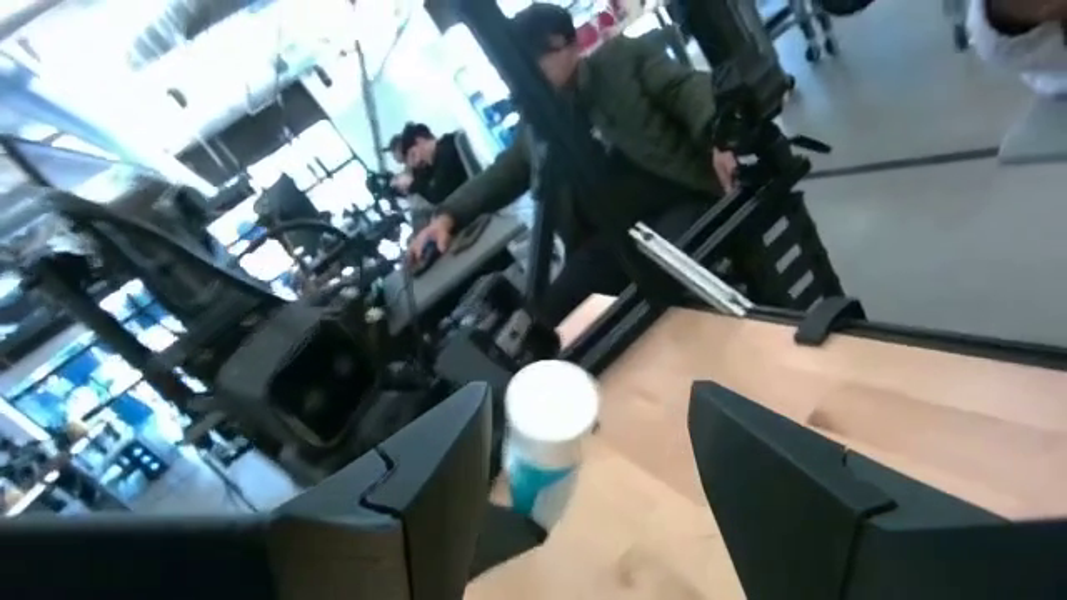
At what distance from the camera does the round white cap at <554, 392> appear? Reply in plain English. The camera is separated from the round white cap at <554, 392> by 13.1 cm.
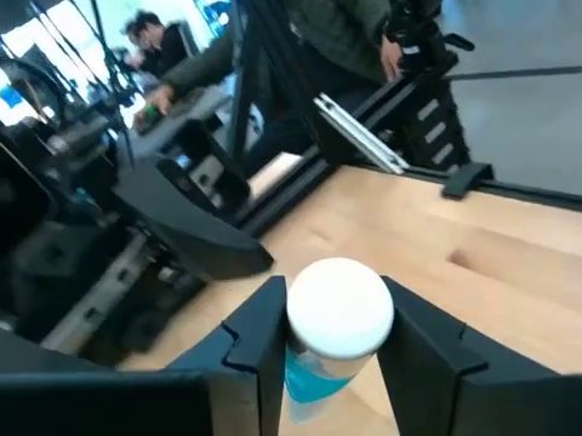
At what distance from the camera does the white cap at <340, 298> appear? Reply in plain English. The camera is separated from the white cap at <340, 298> by 8.7 cm.
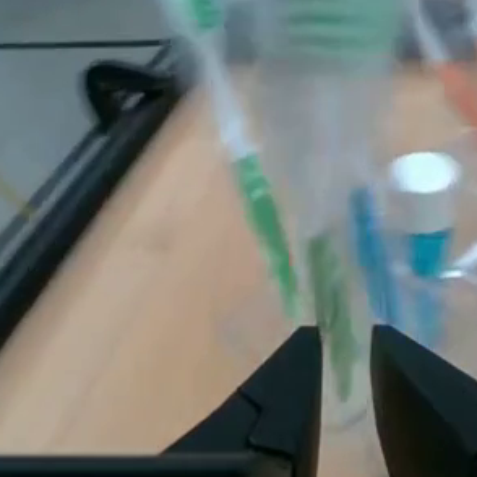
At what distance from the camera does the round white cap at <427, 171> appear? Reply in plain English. The camera is separated from the round white cap at <427, 171> by 17.8 cm.
